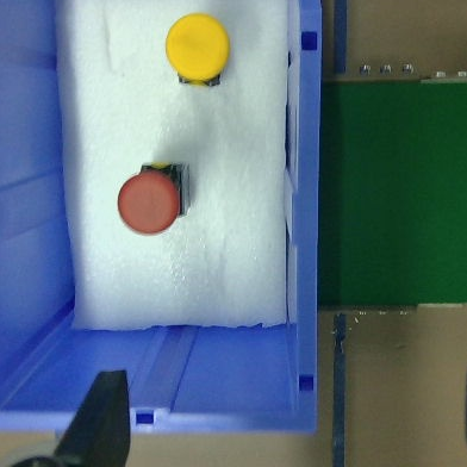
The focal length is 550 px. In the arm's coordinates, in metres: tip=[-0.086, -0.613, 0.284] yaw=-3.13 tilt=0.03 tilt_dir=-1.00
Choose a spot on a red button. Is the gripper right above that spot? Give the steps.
Red button: pixel (147, 199)
Going straight down, the gripper lands at: (274, 229)
Offset right in the image ≈ -0.079 m
Offset up in the image ≈ 0.033 m
Image right, in the arm's axes = (cos(yaw), sin(yaw)) = (cos(-3.13), sin(-3.13)) = (-1.000, -0.012)
Image up, in the arm's axes = (-sin(yaw), cos(yaw)) = (0.012, -1.000)
Move = offset right × image right + offset up × image up = -0.079 × (-1.000, -0.012) + 0.033 × (0.012, -1.000) = (0.079, -0.032) m
Target = tip + move = (-0.086, -0.613) + (0.079, -0.032) = (-0.007, -0.645) m
Distance to move = √(0.079² + (-0.032)²) = 0.085 m
Lined up (within 0.02 m)? 0.085 ≥ 0.02, so no
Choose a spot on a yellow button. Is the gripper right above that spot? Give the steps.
Yellow button: pixel (197, 44)
Going straight down, the gripper lands at: (274, 229)
Offset right in the image ≈ -0.046 m
Offset up in the image ≈ 0.125 m
Image right, in the arm's axes = (cos(yaw), sin(yaw)) = (cos(-3.13), sin(-3.13)) = (-1.000, -0.012)
Image up, in the arm's axes = (-sin(yaw), cos(yaw)) = (0.012, -1.000)
Move = offset right × image right + offset up × image up = -0.046 × (-1.000, -0.012) + 0.125 × (0.012, -1.000) = (0.048, -0.124) m
Target = tip + move = (-0.086, -0.613) + (0.048, -0.124) = (-0.038, -0.737) m
Distance to move = √(0.048² + (-0.124)²) = 0.133 m
Lined up (within 0.02 m)? 0.133 ≥ 0.02, so no
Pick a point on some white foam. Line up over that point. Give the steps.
White foam: pixel (213, 271)
Going straight down, the gripper lands at: (274, 229)
Offset right in the image ≈ -0.046 m
Offset up in the image ≈ -0.032 m
Image right, in the arm's axes = (cos(yaw), sin(yaw)) = (cos(-3.13), sin(-3.13)) = (-1.000, -0.012)
Image up, in the arm's axes = (-sin(yaw), cos(yaw)) = (0.012, -1.000)
Move = offset right × image right + offset up × image up = -0.046 × (-1.000, -0.012) + (-0.032) × (0.012, -1.000) = (0.046, 0.033) m
Target = tip + move = (-0.086, -0.613) + (0.046, 0.033) = (-0.040, -0.580) m
Distance to move = √(0.046² + 0.033²) = 0.057 m
Lined up already (within 0.02 m)? 0.057 ≥ 0.02, so no
